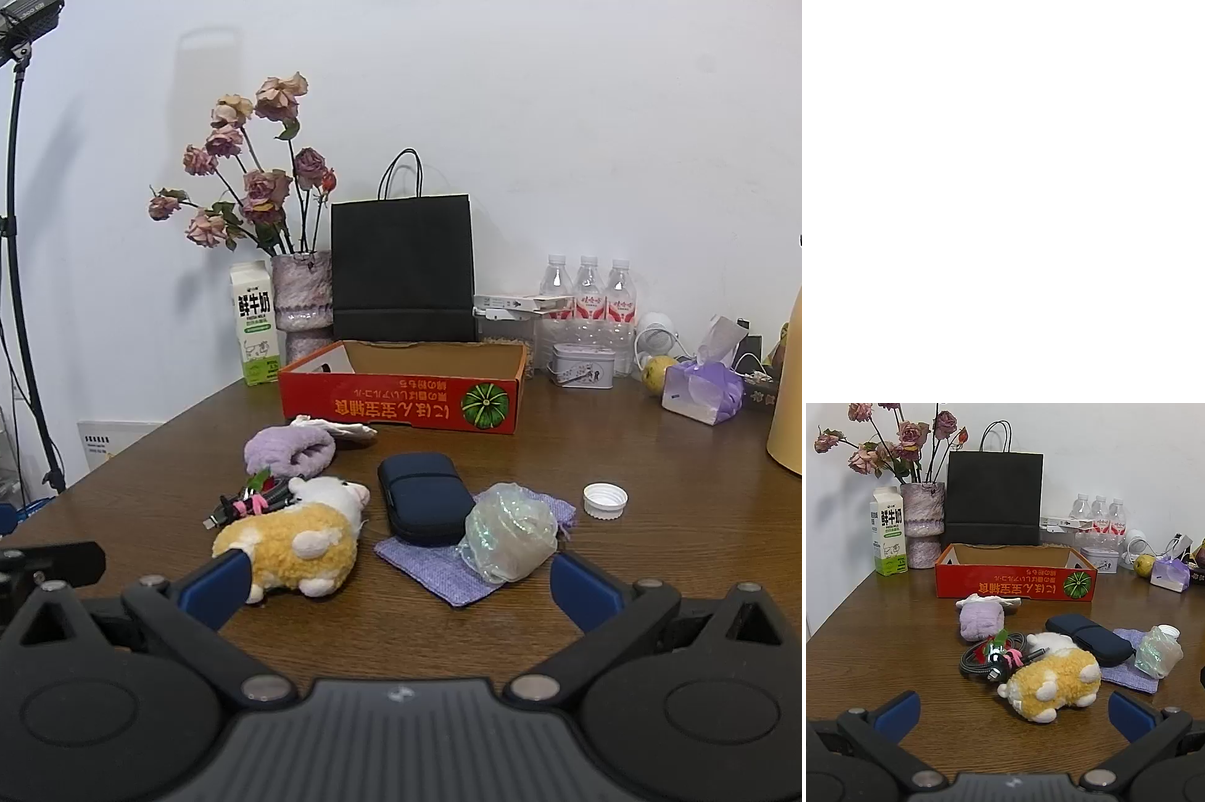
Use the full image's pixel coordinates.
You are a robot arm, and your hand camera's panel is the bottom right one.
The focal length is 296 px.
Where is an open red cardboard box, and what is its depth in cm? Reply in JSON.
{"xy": [1016, 588], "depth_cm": 58.5}
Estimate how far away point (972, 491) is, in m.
0.720
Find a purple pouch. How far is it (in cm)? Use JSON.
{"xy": [1129, 673], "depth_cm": 36.6}
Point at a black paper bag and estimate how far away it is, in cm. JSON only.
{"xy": [993, 499], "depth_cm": 73.3}
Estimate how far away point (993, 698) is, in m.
0.322
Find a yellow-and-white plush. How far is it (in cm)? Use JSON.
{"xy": [1052, 680], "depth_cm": 27.7}
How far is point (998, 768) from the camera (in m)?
0.235
